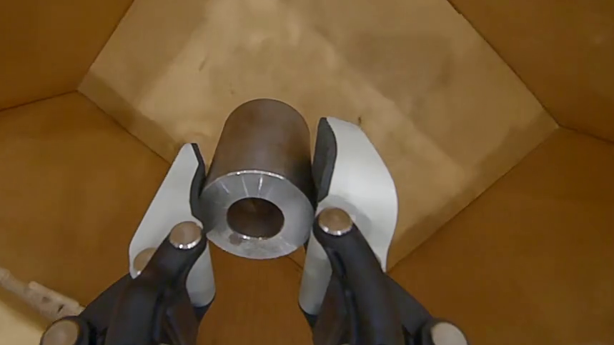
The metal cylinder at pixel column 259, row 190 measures 3.3 centimeters across.
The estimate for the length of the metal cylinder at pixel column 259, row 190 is 5.6 centimeters.
